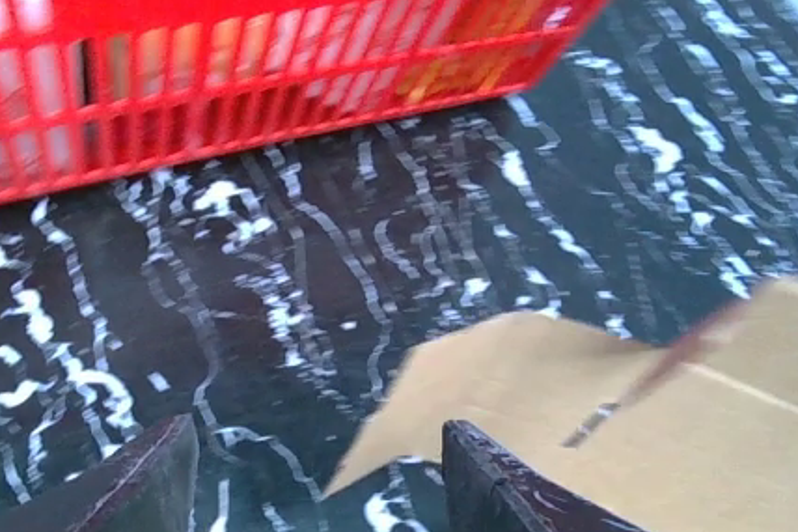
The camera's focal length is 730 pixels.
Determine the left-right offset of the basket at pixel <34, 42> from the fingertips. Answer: 10.8 cm left
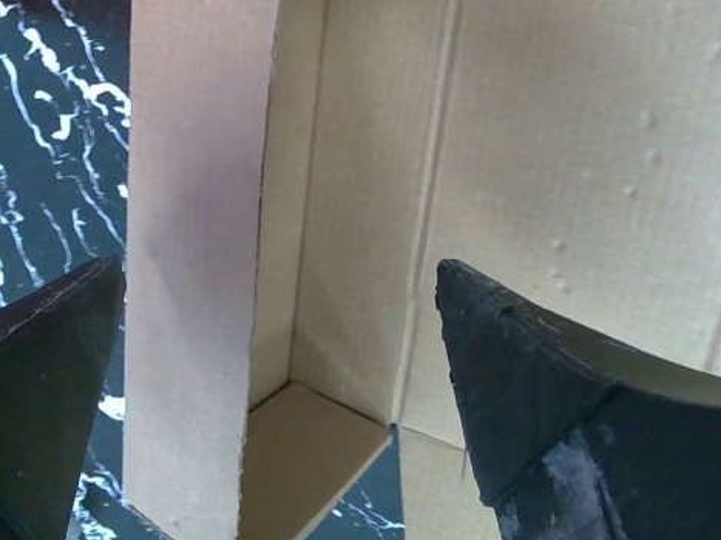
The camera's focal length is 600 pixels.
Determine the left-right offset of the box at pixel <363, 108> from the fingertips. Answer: 3.0 cm right
